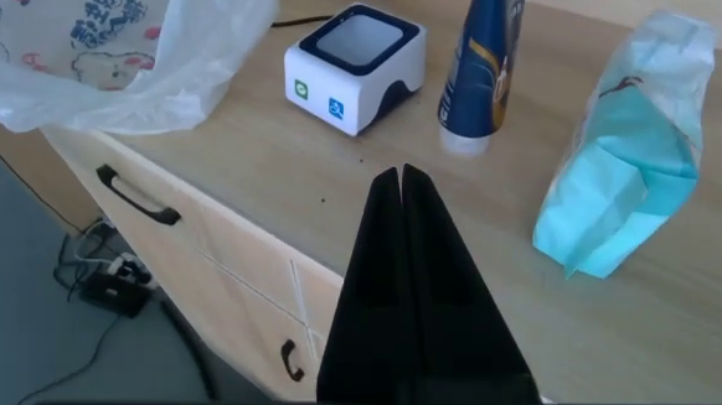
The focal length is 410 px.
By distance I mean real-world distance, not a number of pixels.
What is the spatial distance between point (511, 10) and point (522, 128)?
0.14m

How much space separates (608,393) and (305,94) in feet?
1.07

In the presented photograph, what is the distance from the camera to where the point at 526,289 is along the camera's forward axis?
0.28m

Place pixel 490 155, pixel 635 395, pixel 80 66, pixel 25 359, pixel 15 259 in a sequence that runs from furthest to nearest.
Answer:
pixel 15 259 → pixel 25 359 → pixel 80 66 → pixel 490 155 → pixel 635 395

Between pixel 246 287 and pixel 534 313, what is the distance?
1.024 feet

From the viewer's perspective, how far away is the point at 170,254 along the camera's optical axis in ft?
2.00

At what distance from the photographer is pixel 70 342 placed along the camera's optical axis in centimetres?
124.2

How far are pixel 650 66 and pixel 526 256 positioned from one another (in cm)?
16.2

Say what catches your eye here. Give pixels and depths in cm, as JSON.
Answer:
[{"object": "tube", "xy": [484, 57], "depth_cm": 27.2}, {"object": "tissue pack", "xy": [628, 162], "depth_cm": 21.0}]

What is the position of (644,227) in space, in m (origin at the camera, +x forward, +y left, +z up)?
(0.235, -0.168, -0.015)

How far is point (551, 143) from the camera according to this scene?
0.37 meters

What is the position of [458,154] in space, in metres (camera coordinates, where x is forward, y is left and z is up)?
(0.360, -0.087, 0.043)

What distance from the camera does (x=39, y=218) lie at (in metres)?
1.55

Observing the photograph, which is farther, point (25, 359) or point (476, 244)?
point (25, 359)

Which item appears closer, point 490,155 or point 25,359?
point 490,155

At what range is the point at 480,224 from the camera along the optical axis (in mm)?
311

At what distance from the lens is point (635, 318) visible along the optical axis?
0.27m

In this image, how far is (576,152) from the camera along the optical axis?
233 mm
